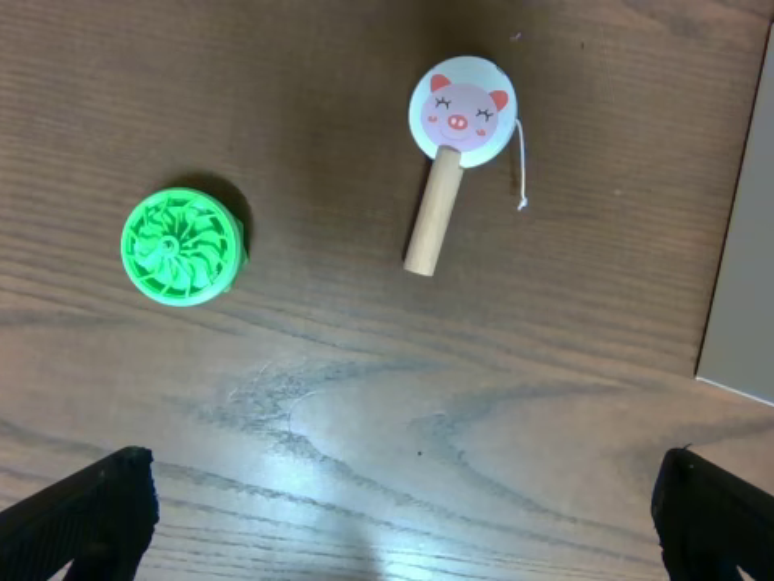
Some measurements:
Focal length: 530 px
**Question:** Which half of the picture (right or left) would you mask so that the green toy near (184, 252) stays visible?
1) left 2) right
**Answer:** 2

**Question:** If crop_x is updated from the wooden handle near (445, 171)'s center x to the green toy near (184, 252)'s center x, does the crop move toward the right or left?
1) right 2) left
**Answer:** 2

